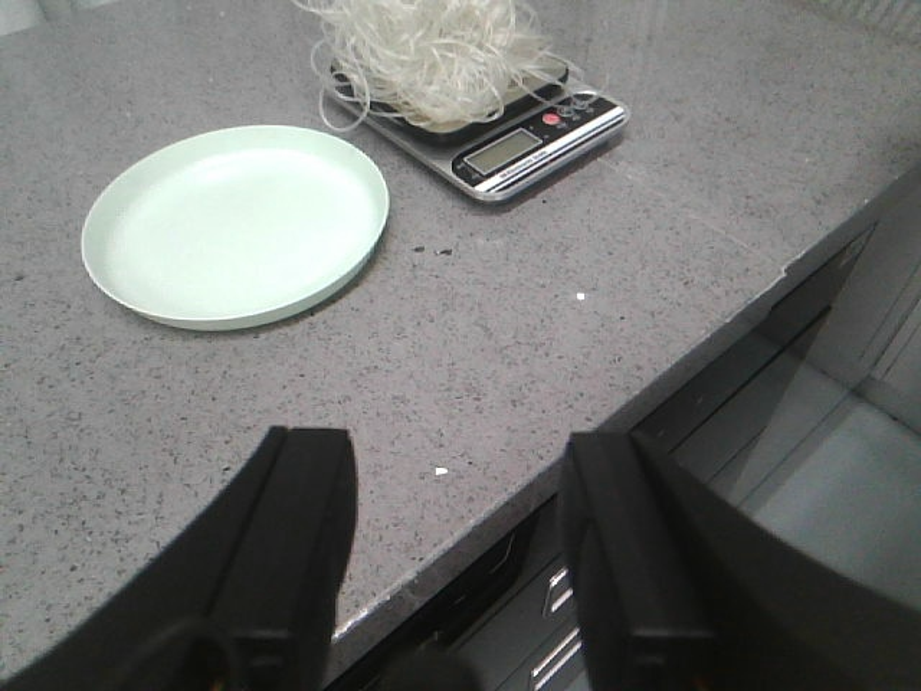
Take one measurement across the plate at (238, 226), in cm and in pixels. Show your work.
True size ≈ 17.9 cm
Opposite edges: (83, 250), (388, 206)
Size in the image = √((388 - 83)² + (250 - 206)²) = 308 px
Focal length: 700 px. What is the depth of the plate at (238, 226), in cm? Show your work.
Depth = focal length · true size / size in the image = 700 · 17.9 / 308 = 40.7 cm
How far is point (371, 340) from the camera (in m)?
0.39
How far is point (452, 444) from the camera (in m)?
0.34
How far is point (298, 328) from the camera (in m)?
0.40
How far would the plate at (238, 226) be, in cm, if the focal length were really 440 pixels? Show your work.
Depth = focal length · true size / size in the image = 440 · 17.9 / 308 = 25.6 cm
